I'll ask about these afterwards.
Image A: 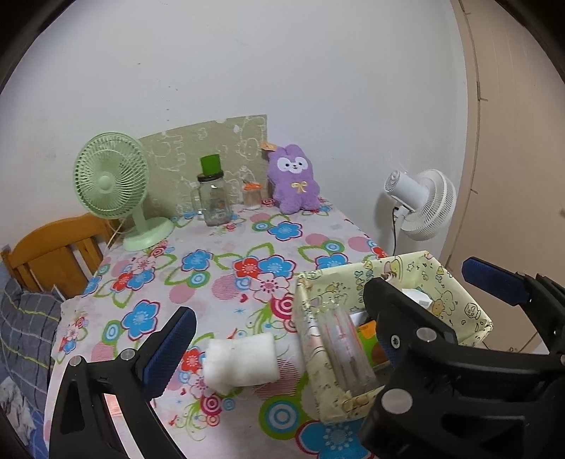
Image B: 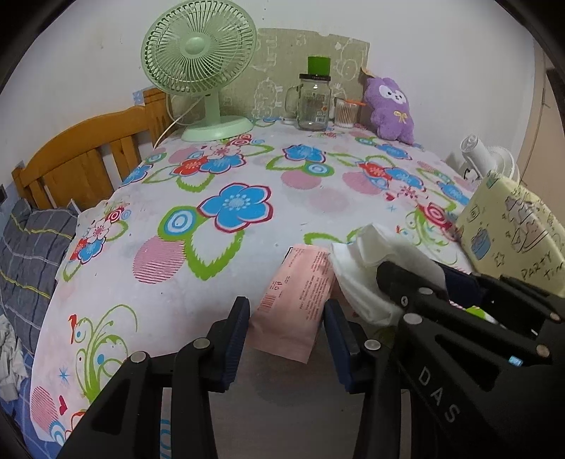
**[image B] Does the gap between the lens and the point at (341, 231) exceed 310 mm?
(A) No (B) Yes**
A

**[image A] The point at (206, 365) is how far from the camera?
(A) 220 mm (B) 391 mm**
A

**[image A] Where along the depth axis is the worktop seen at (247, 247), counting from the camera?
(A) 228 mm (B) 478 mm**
B

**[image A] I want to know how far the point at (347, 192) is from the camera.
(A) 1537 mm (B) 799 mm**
B

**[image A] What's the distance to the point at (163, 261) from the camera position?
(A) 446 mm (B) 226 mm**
A

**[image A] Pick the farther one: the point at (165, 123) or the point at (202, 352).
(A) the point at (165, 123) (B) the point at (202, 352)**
A

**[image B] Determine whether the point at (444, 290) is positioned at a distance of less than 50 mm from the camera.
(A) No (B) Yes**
A

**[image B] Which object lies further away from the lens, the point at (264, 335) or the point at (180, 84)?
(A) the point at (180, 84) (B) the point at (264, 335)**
A

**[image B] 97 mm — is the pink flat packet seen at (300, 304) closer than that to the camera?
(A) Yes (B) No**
B

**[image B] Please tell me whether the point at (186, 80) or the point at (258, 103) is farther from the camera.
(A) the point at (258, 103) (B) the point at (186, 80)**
A

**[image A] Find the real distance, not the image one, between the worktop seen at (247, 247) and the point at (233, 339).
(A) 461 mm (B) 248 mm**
B

